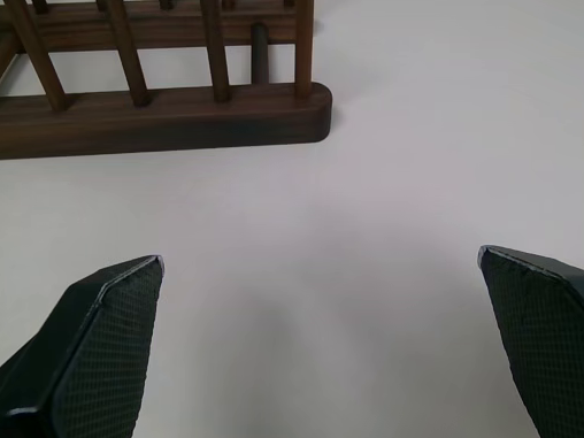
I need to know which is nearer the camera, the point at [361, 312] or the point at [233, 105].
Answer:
point at [361, 312]
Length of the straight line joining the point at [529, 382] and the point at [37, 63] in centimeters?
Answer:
20.8
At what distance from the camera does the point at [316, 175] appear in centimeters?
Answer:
20.0
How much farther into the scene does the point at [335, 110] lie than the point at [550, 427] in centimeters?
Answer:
15.6
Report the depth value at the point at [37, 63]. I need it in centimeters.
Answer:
19.0
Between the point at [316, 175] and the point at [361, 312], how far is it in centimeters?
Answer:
7.0
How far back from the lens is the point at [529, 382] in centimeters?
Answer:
8.2
